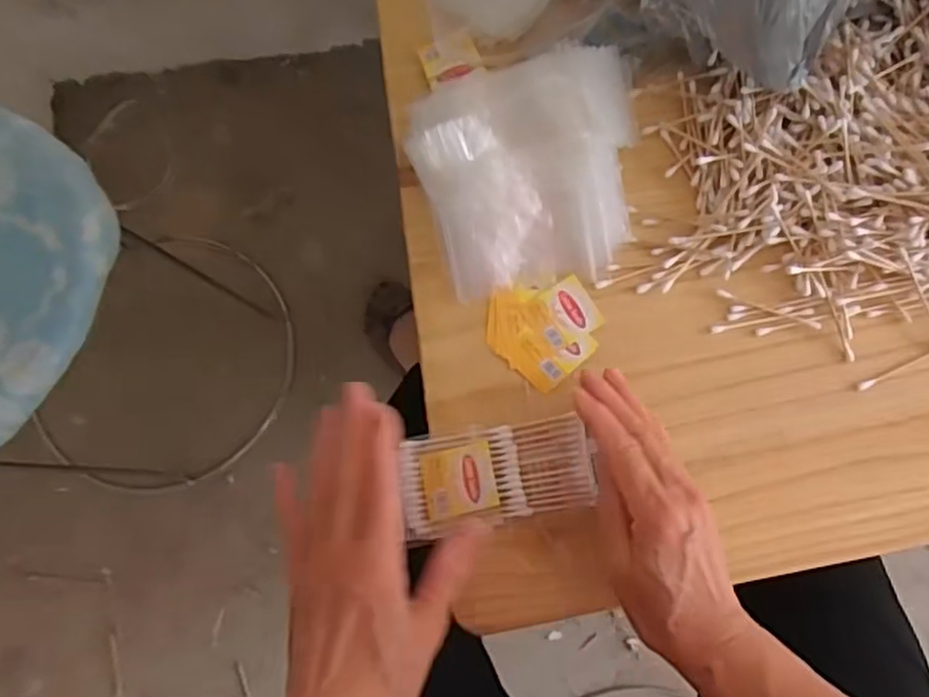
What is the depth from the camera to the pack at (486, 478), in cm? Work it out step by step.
Edge pixels: (401, 493), (593, 461)
Real span parallel to the image plane ≈ 11.9 cm
Apparent span = √((593 - 401)² + (493 - 461)²) = 195 px
Focal length ≈ 700 px
Distance from the camera = focal length · real span / apparent span = 700 · 11.9 / 195 = 42.7 cm
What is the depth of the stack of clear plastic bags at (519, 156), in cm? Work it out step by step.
Edge pixels: (550, 50), (550, 280)
Real span parallel to the image plane ≈ 15.2 cm
Apparent span = 280 - 50 = 230 px
Distance from the camera = focal length · real span / apparent span = 700 · 15.2 / 230 = 46.3 cm
